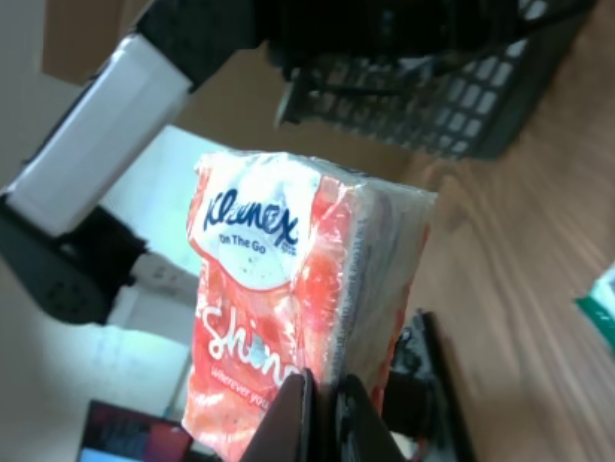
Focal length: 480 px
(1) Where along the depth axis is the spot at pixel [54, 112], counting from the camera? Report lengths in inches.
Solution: 107.0 in
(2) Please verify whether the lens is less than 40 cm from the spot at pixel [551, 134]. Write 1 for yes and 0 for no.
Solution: 0
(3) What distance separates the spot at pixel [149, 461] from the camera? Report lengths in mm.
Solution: 1678 mm
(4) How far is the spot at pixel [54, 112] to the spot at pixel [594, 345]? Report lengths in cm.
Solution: 296.1 cm
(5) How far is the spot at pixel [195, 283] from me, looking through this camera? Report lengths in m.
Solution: 0.449 m
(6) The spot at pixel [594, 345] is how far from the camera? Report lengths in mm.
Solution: 361 mm
